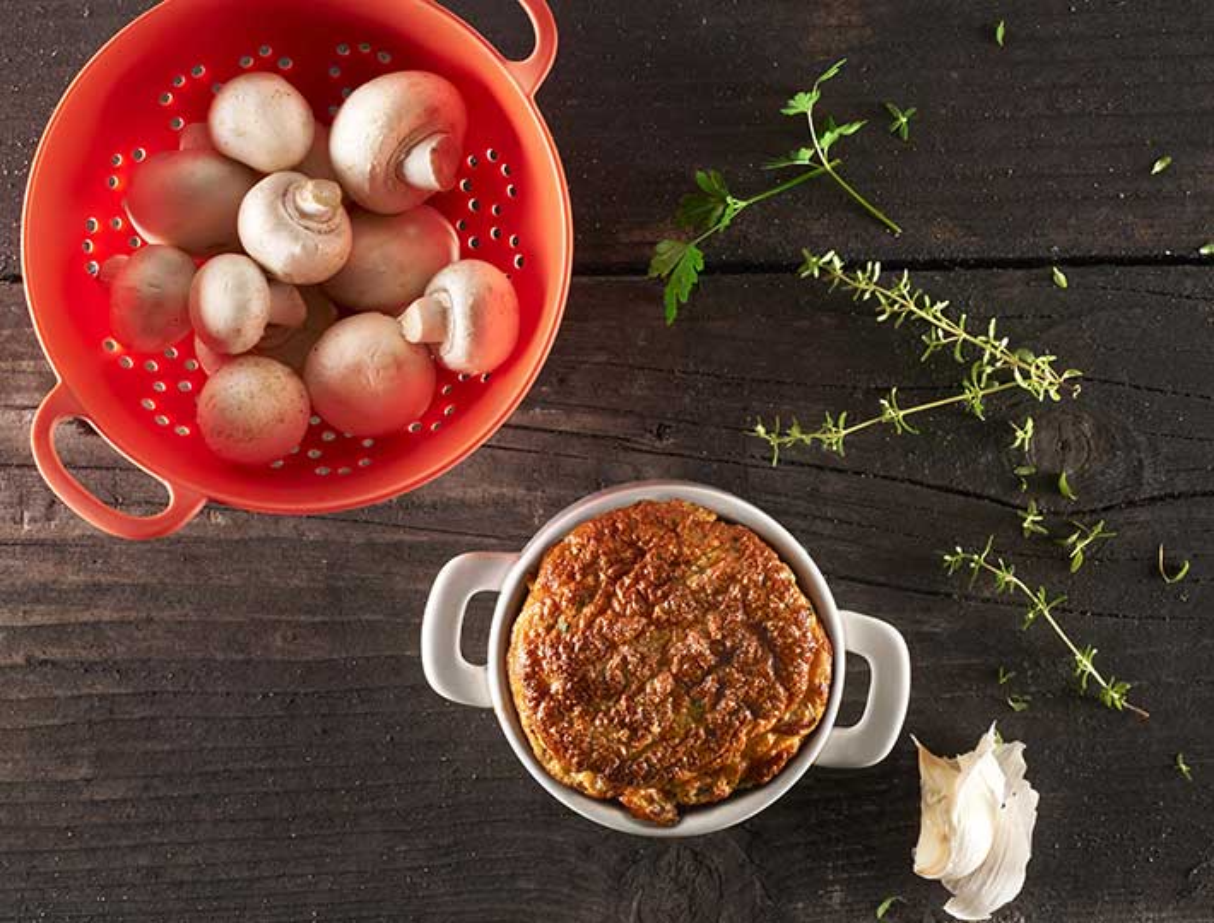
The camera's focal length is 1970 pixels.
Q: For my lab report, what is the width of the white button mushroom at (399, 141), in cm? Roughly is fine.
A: The true width of the white button mushroom at (399, 141) is 4 centimeters.
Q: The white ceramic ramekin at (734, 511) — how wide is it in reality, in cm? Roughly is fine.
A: Measured across, the white ceramic ramekin at (734, 511) comes to 14 centimeters.
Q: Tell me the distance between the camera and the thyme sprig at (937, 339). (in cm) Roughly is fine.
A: Seen from the camera, the thyme sprig at (937, 339) lies at a depth of 62 centimeters.
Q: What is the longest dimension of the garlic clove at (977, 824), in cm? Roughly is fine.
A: The longest measurement of the garlic clove at (977, 824) is around 6 centimeters.
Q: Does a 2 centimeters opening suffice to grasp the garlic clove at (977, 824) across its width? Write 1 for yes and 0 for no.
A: 0
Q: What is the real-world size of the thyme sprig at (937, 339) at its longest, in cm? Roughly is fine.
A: The length of the thyme sprig at (937, 339) is about 10 centimeters.
